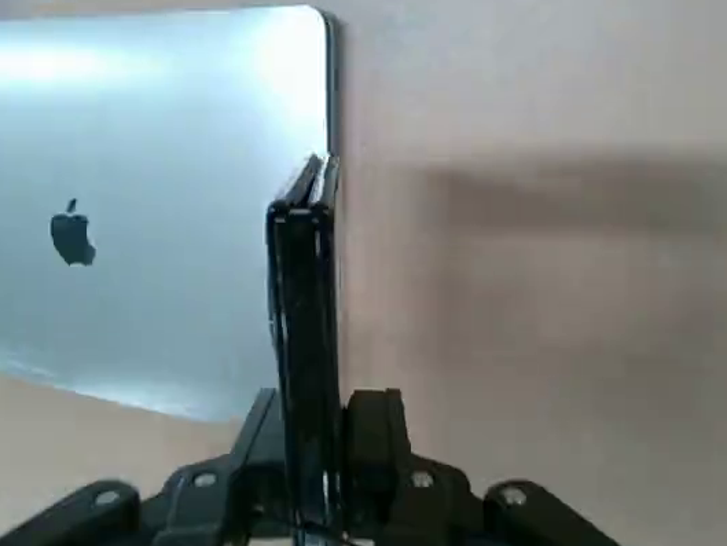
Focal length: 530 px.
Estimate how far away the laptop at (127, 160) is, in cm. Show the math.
Real size ≈ 21.1 cm
Endpoints: (127, 15), (127, 403)
Size in pixels = 403 - 15 = 388 px
Depth = focal length × real size / size in pixels = 530 × 21.1 / 388 = 28.8 cm
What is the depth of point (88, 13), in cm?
25.8
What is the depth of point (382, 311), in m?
0.25
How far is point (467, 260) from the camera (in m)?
0.23
